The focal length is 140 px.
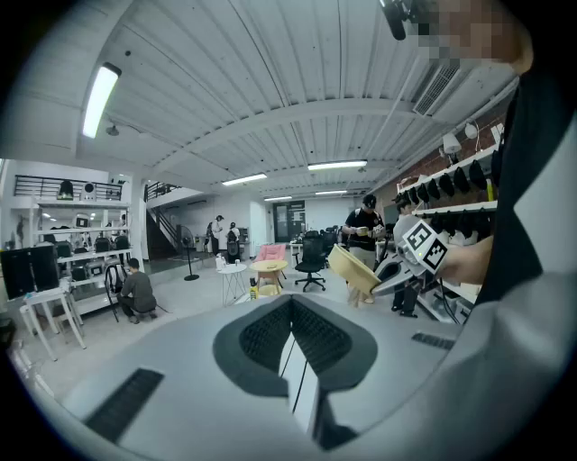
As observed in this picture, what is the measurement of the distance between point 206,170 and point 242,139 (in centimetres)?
164.4

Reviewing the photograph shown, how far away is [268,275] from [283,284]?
428 mm

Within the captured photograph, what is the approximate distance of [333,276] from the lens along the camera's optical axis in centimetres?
316.6

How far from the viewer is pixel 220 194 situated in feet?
15.770

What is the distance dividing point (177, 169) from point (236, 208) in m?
2.560

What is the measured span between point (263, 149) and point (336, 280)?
10.772 feet

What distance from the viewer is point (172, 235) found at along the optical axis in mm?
4914

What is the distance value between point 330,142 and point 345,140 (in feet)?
1.011

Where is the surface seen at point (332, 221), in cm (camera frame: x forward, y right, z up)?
(545.2, 179.5, 35.2)

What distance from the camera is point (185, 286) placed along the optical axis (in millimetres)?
2557

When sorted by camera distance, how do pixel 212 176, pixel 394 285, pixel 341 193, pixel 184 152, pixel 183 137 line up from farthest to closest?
pixel 341 193
pixel 212 176
pixel 184 152
pixel 183 137
pixel 394 285

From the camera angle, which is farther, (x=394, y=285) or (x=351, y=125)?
(x=351, y=125)

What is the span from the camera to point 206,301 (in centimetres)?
211.1

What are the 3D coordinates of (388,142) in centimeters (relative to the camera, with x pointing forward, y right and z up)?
(221.6, 210.7, 184.7)

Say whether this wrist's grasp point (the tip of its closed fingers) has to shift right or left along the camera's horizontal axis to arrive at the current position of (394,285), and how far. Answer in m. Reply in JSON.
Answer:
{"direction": "right", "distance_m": 0.217}

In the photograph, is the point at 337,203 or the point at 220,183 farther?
the point at 337,203

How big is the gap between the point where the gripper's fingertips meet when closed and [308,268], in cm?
256.0

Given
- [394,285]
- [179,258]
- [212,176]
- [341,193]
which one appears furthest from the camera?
[341,193]

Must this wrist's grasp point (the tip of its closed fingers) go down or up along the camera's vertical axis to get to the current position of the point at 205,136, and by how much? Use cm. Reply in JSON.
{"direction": "up", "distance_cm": 160.6}

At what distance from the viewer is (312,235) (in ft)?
9.756

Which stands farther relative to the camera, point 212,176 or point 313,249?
point 212,176

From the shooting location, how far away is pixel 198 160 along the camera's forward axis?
2546 mm

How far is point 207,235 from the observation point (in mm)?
4568

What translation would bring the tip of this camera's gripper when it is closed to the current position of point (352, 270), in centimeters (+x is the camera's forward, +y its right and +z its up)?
(16.6, 13.3, -3.7)

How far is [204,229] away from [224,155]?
3.720 metres

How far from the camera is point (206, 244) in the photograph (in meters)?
4.704

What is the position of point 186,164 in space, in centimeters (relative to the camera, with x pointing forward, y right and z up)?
(256.3, -239.0, 152.9)
